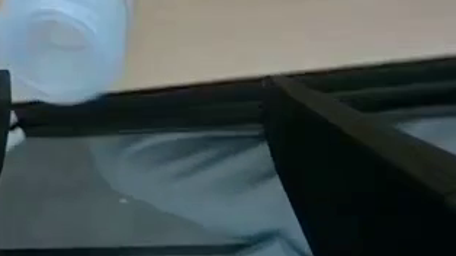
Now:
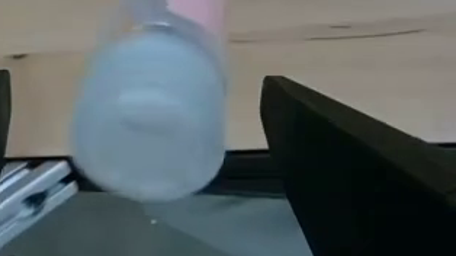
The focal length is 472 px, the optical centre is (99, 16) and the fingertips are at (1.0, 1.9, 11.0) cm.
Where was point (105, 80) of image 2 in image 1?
out of view
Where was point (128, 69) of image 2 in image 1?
out of view
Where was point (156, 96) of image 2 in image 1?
[59, 7]
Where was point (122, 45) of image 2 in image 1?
out of view
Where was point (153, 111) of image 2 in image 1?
[63, 26]
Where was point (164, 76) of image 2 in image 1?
out of view
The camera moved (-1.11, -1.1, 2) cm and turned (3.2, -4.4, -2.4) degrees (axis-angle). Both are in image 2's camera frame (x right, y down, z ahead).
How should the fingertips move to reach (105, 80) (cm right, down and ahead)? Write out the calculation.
Same point in image 1: out of view, so can't triangulate
Depth ≈ 9.7 cm
Right of the camera = (x - centre x) × depth / focal length = (105 - 99) × 9.7 / 472 = 0.1 cm
Down from the camera = (y - centre y) × depth / focal length = (80 - 16) × 9.7 / 472 = 1.3 cm
Offset = (right, down, depth) - fingertips = (0.1, 1.3, 9.7) - (1.0, 1.9, 11.0) = (-0.9, -0.6, -1.3) cm
Between the fingers? yes
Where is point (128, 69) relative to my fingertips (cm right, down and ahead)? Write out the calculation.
Same point in image 1: out of view, so can't triangulate
Depth ≈ 9.6 cm
Right of the camera = (x - centre x) × depth / focal length = (128 - 99) × 9.6 / 472 = 0.6 cm
Down from the camera = (y - centre y) × depth / focal length = (69 - 16) × 9.6 / 472 = 1.1 cm
Offset = (right, down, depth) - fingertips = (0.6, 1.1, 9.6) - (1.0, 1.9, 11.0) = (-0.4, -0.8, -1.4) cm
Between the fingers? maybe
